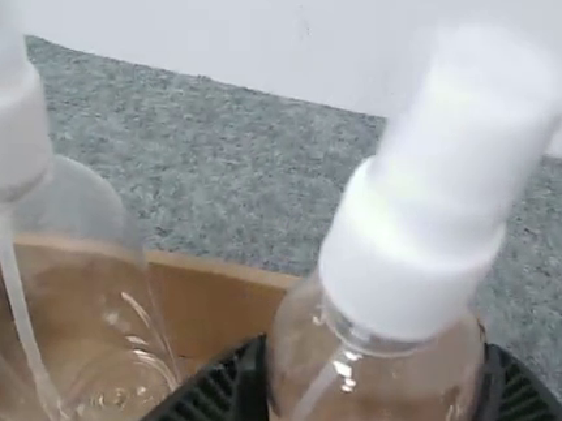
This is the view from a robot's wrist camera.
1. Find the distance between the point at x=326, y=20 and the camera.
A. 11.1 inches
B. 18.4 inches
A. 11.1 inches
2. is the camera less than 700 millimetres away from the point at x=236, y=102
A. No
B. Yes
B. Yes
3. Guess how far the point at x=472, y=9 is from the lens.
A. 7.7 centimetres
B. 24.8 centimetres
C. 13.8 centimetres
B. 24.8 centimetres
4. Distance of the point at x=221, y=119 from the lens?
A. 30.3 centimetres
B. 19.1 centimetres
A. 30.3 centimetres
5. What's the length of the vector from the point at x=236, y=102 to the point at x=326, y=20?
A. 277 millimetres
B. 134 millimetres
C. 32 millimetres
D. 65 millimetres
D. 65 millimetres
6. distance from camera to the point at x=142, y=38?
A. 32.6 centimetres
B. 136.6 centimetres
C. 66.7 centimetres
A. 32.6 centimetres
